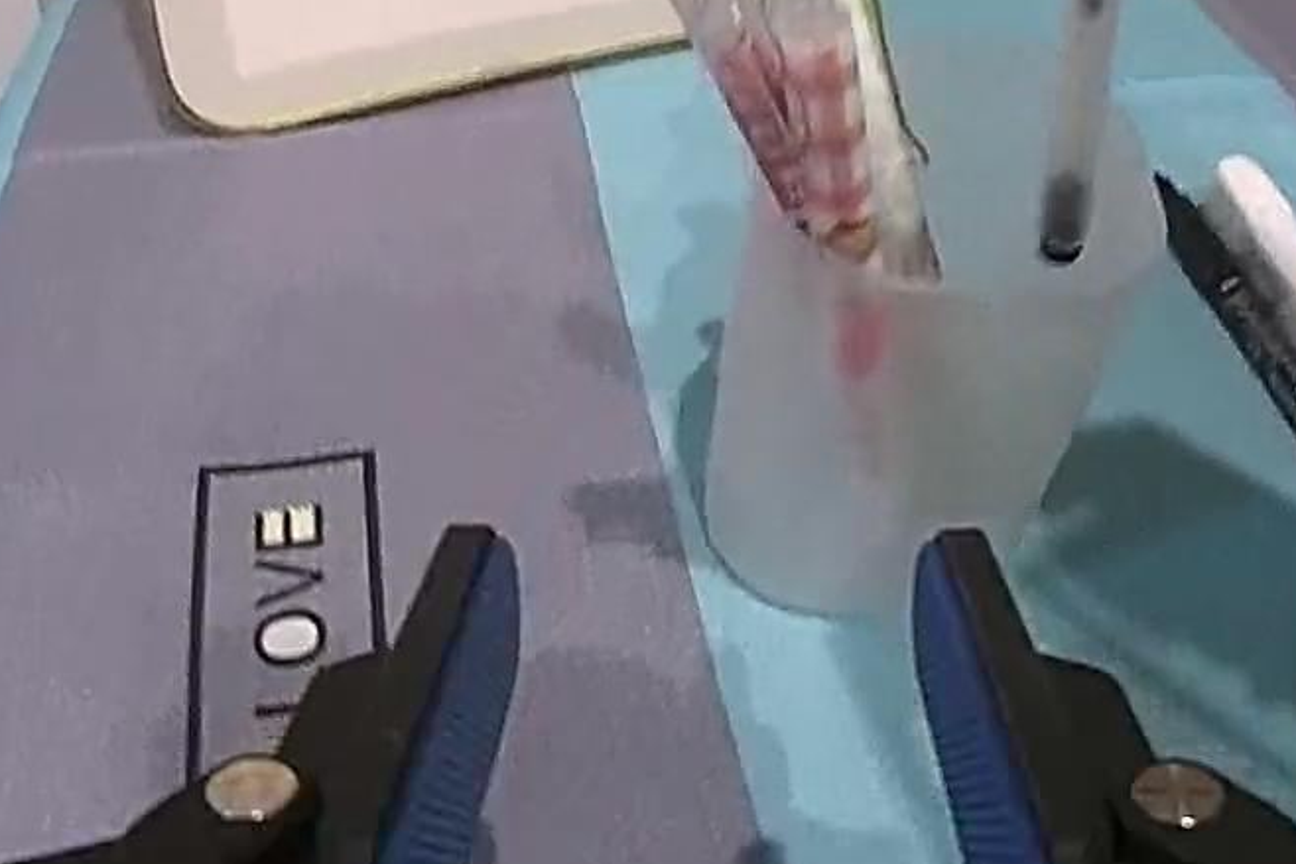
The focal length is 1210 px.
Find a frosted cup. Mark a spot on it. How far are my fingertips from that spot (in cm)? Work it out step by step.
Where the fingertips would meet: pixel (729, 572), depth: about 13.1 cm
Frosted cup: pixel (883, 416), depth: about 19.2 cm
Forward = object depth - fingertip depth = 19.2 - 13.1 = 6.1 cm
Right of the fingertips: about 2.4 cm
Down from the fingertips: about -0.9 cm
Distance = sqrt(forward^2 + right^2 + down^2) = sqrt(6.1^2 + 2.4^2 + (-0.9)^2) = 6.6 cm
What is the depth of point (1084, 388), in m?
0.198
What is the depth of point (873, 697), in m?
0.223
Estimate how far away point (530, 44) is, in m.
0.354
